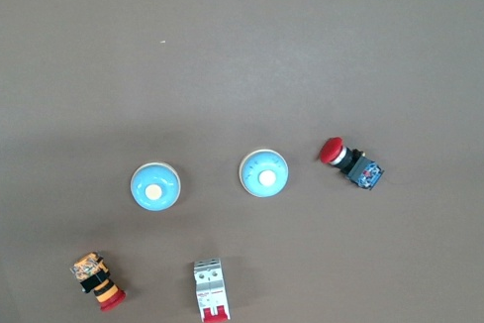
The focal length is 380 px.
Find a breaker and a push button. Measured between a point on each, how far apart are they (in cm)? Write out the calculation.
Breaker: at (212, 291), depth ≈ 48.3 cm
Push button: at (349, 162), depth ≈ 49.1 cm
Difference across the image ≈ 24.0 cm
Depth difference = 49.1 − 48.3 = 0.8 cm
Total distance = √(difference across the image² + depth difference²) = √(24.0² + 0.8²) = 24.0 cm
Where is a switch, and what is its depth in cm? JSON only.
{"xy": [98, 281], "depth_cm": 50.5}
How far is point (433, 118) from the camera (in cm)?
50.9
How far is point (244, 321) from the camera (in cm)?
56.7
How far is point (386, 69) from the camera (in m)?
0.490
